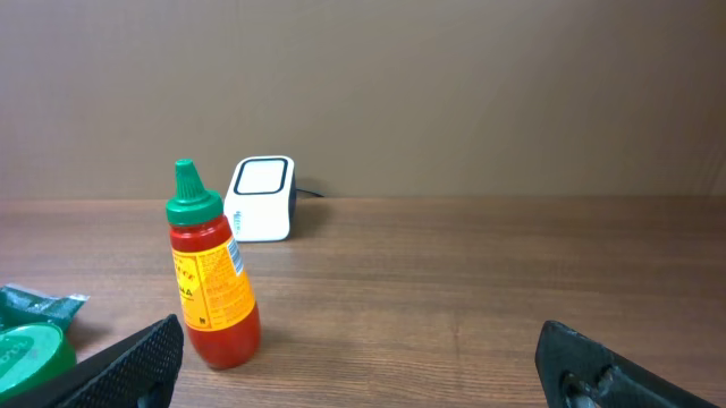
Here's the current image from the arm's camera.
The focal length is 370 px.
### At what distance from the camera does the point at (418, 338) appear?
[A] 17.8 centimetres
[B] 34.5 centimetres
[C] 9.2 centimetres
B

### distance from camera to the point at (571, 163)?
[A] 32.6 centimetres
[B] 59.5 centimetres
B

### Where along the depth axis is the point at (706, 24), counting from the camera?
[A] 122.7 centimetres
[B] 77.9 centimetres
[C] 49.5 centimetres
C

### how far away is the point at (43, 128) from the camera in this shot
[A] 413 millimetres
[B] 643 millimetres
B

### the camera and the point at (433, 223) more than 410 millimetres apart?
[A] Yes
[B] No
A

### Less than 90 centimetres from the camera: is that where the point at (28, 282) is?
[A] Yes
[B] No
A

